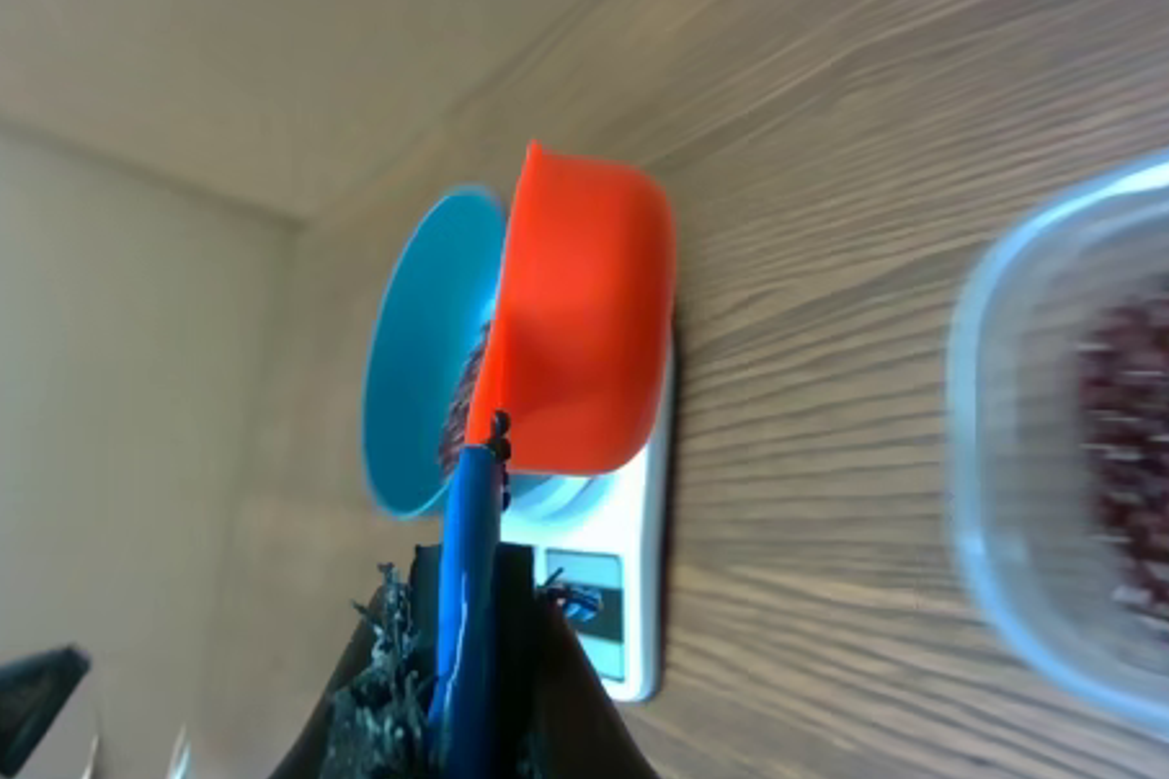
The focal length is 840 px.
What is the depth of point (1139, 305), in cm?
20.3
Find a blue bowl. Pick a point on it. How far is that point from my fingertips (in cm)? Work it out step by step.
Where the fingertips would meet: at (492, 634), depth ~ 9.5 cm
Blue bowl: at (439, 292), depth ~ 49.4 cm
Ahead = object depth - fingertip depth = 49.4 - 9.5 = 39.9 cm
Right of the fingertips ~ -3.1 cm
Down from the fingertips ~ -5.5 cm
Distance = sqrt(ahead**2 + right**2 + down**2) = sqrt(39.9**2 + (-3.1)**2 + (-5.5)**2) = 40.4 cm
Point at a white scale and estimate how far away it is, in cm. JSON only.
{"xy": [589, 519], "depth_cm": 40.4}
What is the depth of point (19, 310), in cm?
102.1
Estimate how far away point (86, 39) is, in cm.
77.2
